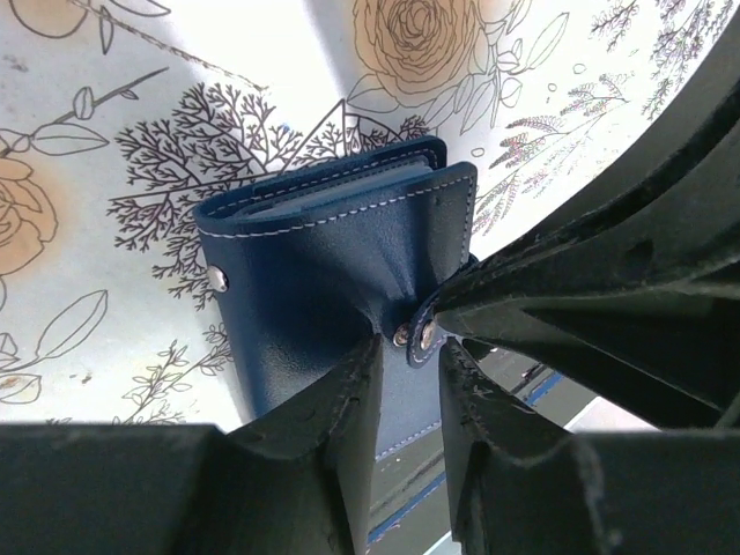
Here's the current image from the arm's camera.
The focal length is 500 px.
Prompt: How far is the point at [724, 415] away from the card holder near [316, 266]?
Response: about 9.6 cm

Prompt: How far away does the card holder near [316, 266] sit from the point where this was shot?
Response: about 12.2 cm

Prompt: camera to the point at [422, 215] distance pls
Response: about 13.4 cm

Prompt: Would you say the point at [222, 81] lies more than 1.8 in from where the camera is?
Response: yes

